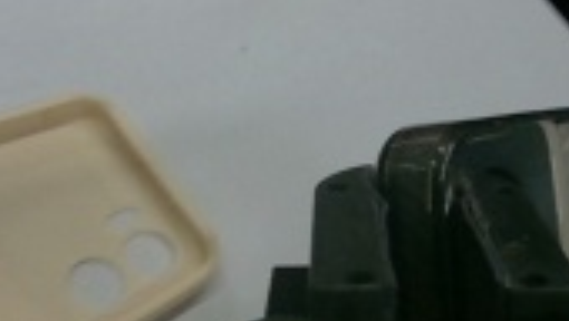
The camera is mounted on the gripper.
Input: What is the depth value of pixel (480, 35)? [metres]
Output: 0.410
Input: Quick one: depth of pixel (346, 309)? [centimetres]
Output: 7.9
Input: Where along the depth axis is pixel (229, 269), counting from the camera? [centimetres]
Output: 25.7
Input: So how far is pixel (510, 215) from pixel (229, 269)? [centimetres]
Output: 17.6
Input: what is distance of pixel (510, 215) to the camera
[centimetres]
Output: 9.0
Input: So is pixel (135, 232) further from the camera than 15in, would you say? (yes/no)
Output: no
